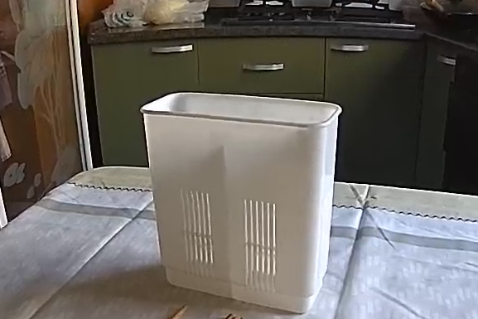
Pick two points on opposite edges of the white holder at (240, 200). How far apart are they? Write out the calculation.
Real size: about 16.9 cm
Edges: (226, 298), (242, 94)
Apparent size = sqrt((242 - 226)^2 + (298 - 94)^2) = 205 px
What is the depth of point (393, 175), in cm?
205.1
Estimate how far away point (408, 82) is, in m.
1.858
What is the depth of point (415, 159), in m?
2.014
